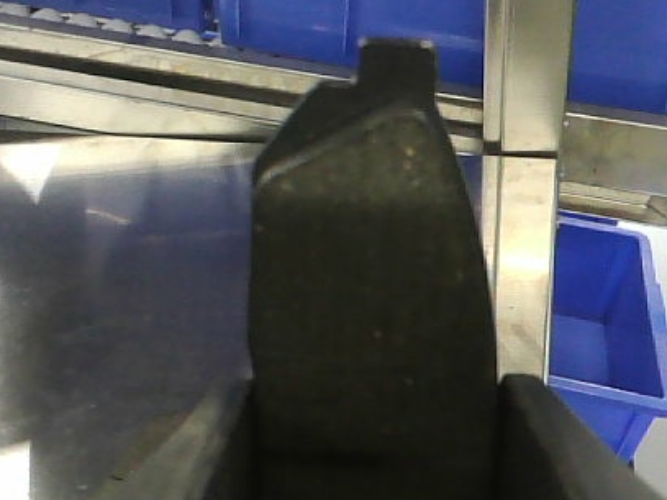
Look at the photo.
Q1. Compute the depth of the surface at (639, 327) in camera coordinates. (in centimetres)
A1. roughly 121.6 cm

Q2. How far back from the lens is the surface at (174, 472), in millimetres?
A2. roughly 94 mm

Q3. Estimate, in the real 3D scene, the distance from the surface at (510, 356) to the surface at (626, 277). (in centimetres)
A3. roughly 92.2 cm

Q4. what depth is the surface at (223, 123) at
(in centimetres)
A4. roughly 70.3 cm

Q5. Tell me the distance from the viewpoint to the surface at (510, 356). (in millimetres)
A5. roughly 476 mm

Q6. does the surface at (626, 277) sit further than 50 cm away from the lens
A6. yes

